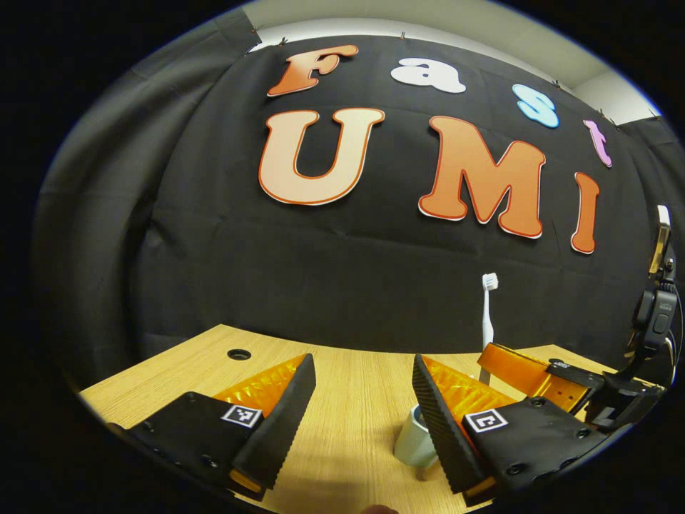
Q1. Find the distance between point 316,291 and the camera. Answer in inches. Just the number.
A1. 23.4

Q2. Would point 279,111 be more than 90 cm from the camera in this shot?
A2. no

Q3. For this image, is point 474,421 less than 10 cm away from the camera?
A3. yes

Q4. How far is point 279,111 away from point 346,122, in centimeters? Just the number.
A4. 24.2

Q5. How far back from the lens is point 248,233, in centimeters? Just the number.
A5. 60.0

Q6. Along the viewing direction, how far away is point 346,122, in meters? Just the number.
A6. 0.553

